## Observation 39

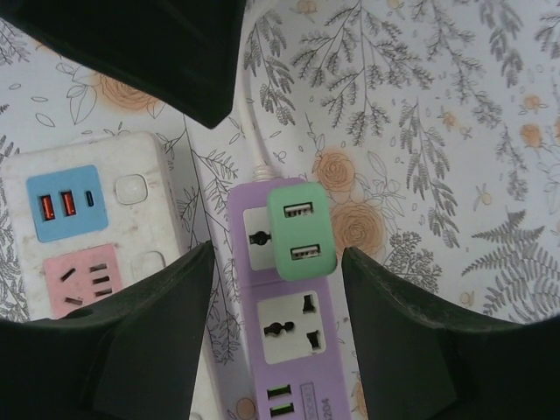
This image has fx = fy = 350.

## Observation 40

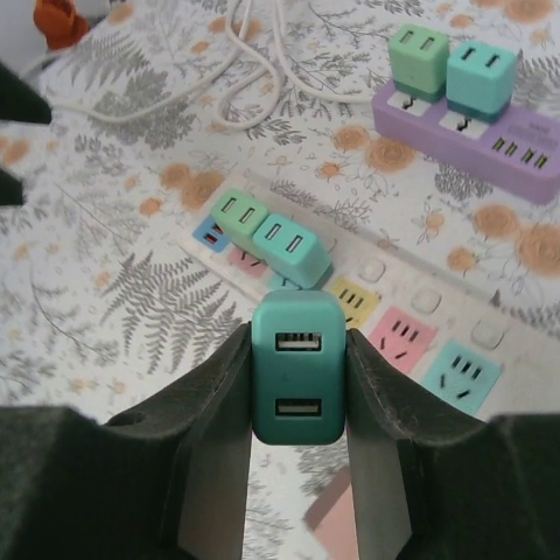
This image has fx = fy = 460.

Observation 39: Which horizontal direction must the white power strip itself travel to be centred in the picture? right
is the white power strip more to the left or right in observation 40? right
